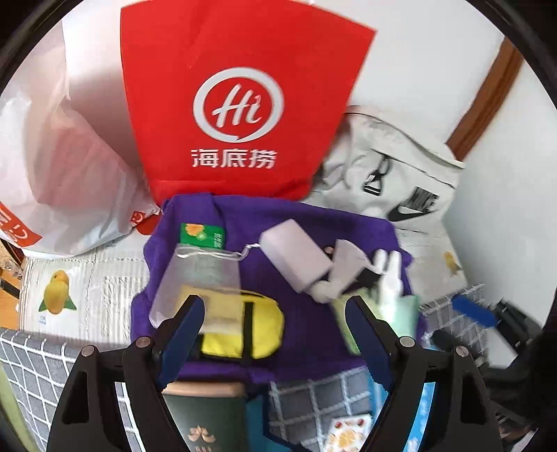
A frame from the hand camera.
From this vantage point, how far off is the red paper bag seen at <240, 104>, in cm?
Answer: 16.9 cm.
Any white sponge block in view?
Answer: Yes
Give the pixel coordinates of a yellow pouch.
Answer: <258, 330>
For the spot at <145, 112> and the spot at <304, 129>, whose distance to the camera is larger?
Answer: The more distant is the spot at <304, 129>.
